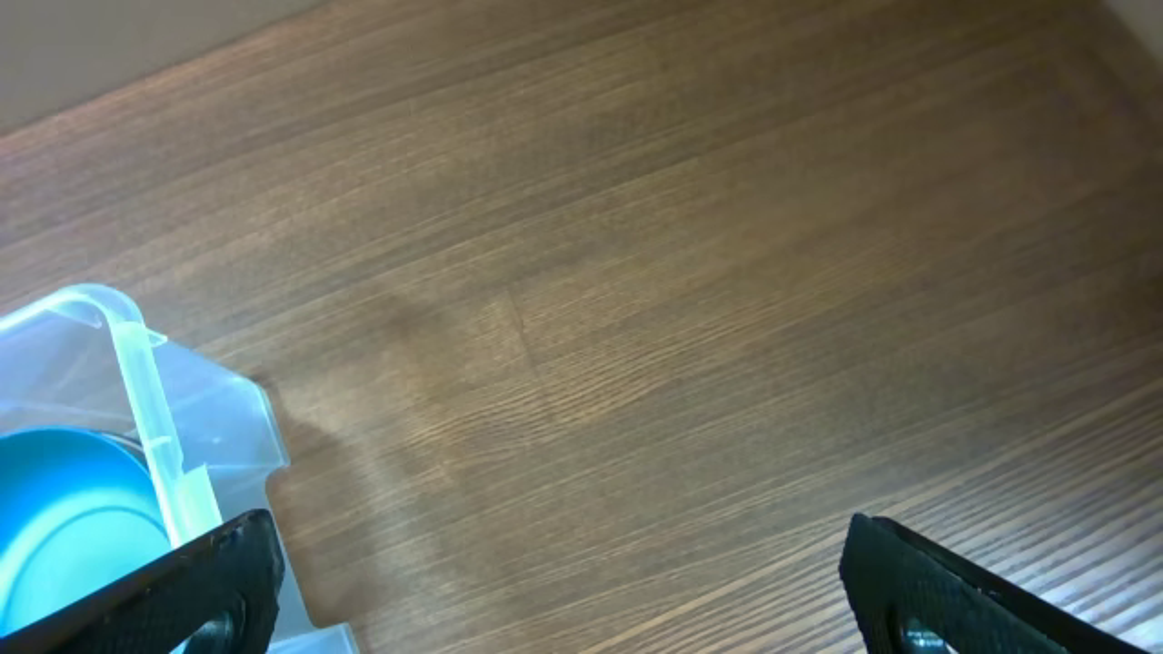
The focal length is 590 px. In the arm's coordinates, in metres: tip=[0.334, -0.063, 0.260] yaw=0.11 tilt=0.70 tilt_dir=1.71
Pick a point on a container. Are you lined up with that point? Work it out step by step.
Container: pixel (99, 378)
Where the gripper would land if it went straight down: (590, 503)
Gap right in the picture ≈ -0.263 m
Gap up in the picture ≈ 0.063 m
Picture right, in the arm's axes = (cos(yaw), sin(yaw)) = (cos(0.11), sin(0.11)) = (0.994, 0.110)
Picture up, in the arm's axes = (-sin(yaw), cos(yaw)) = (-0.110, 0.994)
Move = gap right · picture right + gap up · picture up = -0.263 · (0.994, 0.110) + 0.063 · (-0.110, 0.994) = (-0.268, 0.034) m
New position = tip + move = (0.334, -0.063) + (-0.268, 0.034) = (0.066, -0.029) m
Length of the move = √((-0.268)² + 0.034²) = 0.270 m
Lined up (within 0.02 m)? 0.270 ≥ 0.02, so no
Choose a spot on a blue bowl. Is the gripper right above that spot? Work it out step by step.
Blue bowl: pixel (82, 533)
Where the gripper would land if it went straight down: (590, 503)
Gap right in the picture ≈ -0.294 m
Gap up in the picture ≈ -0.019 m
Picture right, in the arm's axes = (cos(yaw), sin(yaw)) = (cos(0.11), sin(0.11)) = (0.994, 0.110)
Picture up, in the arm's axes = (-sin(yaw), cos(yaw)) = (-0.110, 0.994)
Move = gap right · picture right + gap up · picture up = -0.294 · (0.994, 0.110) + (-0.019) · (-0.110, 0.994) = (-0.290, -0.051) m
New position = tip + move = (0.334, -0.063) + (-0.290, -0.051) = (0.044, -0.114) m
Length of the move = √((-0.290)² + (-0.051)²) = 0.294 m
Lined up (within 0.02 m)? 0.294 ≥ 0.02, so no
